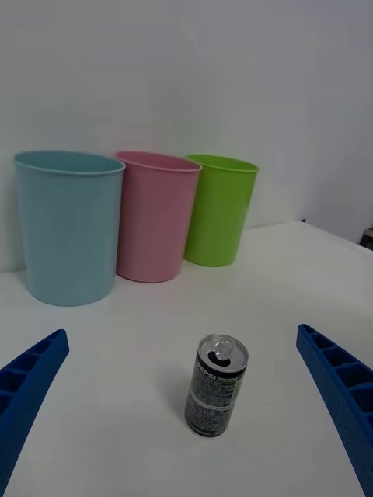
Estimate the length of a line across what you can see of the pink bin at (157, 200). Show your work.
True size ~ 26.4 cm
Edge pixels: (158, 154), (158, 281)
Size in the image = 281 - 154 = 127 px
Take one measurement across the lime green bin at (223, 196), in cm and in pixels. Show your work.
True size ~ 26.2 cm
Edge pixels: (209, 265), (223, 157)
Size in the image = sqrt((223 - 209)**2 + (265 - 157)**2) = 109 px
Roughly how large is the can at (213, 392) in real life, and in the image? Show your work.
True size ~ 11.0 cm
Edge pixels: (205, 435), (226, 335)
Size in the image = sqrt((226 - 205)**2 + (435 - 335)**2) = 102 px
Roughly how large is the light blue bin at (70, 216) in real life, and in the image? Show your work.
True size ~ 26.3 cm
Edge pixels: (56, 305), (70, 152)
Size in the image = sqrt((70 - 56)**2 + (305 - 152)**2) = 154 px
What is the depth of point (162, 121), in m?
0.626
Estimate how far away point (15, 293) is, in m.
0.509
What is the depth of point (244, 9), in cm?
62.4
